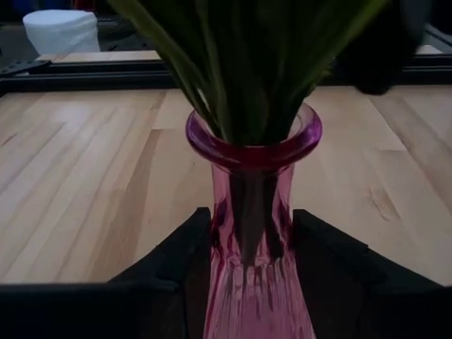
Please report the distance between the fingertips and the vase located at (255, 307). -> 3 centimetres
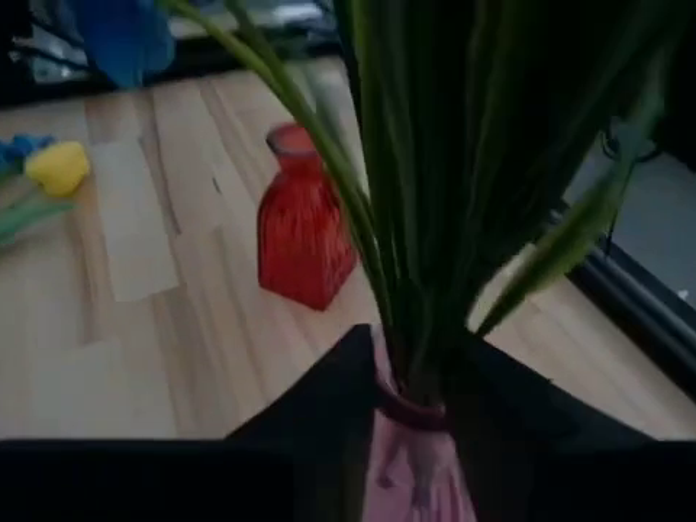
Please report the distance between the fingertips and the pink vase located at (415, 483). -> 3 centimetres
